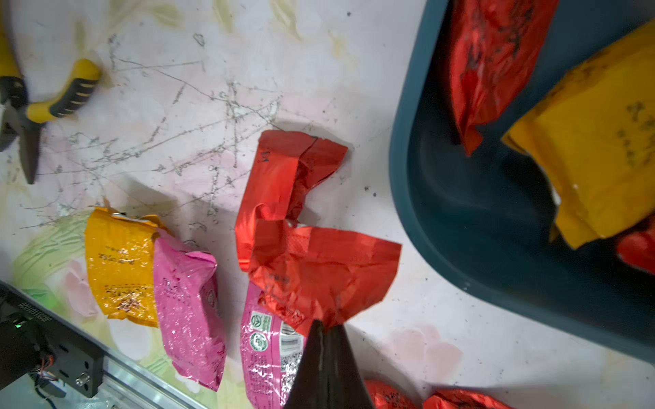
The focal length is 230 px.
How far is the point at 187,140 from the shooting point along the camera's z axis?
0.571ft

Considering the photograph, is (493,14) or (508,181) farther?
(508,181)

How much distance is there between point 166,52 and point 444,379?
0.972 feet

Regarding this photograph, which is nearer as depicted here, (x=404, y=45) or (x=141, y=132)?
(x=404, y=45)

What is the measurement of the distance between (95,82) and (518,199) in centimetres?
30.0

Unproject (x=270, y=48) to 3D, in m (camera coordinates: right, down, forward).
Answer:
(-0.034, -0.089, 0.144)

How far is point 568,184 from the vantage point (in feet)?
0.300

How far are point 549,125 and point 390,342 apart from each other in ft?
0.510

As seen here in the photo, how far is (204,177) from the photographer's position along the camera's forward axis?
7.01 inches

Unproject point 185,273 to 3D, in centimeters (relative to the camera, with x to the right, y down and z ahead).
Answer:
(-9.3, 4.5, 15.3)

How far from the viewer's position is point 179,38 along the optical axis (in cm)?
15.6

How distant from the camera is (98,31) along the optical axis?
0.171 m

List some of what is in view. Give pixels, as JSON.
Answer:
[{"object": "crumpled red tea bag", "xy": [319, 262]}]

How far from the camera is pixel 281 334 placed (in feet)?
0.519

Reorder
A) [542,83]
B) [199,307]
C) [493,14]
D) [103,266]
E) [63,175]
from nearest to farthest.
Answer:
[493,14]
[542,83]
[199,307]
[103,266]
[63,175]

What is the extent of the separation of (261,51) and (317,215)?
105mm

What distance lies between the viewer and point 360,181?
14.9cm

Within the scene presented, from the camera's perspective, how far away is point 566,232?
3.79 inches
